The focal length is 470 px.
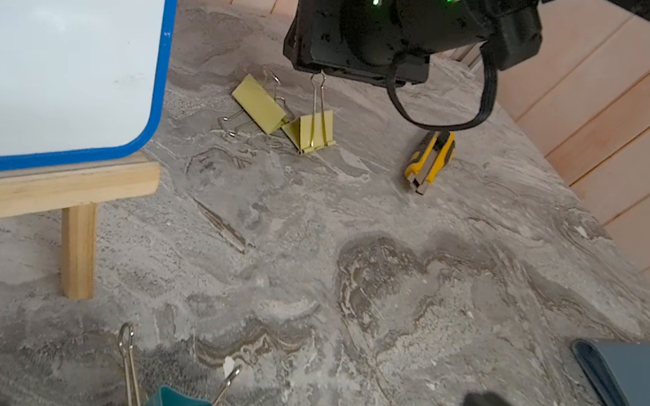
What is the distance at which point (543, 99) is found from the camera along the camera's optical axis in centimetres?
79.4

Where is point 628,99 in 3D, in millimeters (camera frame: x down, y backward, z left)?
(-138, -722, -403)

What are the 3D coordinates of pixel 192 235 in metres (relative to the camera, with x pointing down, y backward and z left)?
(0.020, -0.308, 0.089)

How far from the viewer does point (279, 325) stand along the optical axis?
0.31 meters

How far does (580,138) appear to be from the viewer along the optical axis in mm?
764

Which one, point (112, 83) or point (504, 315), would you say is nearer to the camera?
point (112, 83)

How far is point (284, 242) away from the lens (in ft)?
1.16

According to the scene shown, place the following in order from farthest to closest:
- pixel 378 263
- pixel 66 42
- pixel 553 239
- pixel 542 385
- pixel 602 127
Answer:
pixel 602 127, pixel 553 239, pixel 542 385, pixel 378 263, pixel 66 42

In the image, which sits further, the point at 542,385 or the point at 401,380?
the point at 542,385

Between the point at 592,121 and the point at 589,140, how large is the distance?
25 mm

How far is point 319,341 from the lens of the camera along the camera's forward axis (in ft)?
1.07

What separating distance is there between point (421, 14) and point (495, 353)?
0.27 meters

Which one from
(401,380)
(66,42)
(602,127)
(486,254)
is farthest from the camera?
(602,127)

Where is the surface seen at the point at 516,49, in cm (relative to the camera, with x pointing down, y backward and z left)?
(-7.1, -24.4, -9.0)

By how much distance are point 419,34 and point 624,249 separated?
595mm

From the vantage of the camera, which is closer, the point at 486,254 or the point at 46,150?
the point at 46,150

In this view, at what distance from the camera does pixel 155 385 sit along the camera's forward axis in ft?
0.81

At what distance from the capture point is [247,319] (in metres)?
0.30

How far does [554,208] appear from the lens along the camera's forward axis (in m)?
0.66

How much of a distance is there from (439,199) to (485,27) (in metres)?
0.29

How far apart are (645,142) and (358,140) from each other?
17.51 inches

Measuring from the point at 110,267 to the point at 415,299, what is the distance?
0.24 m

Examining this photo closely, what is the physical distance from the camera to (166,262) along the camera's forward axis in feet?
0.94
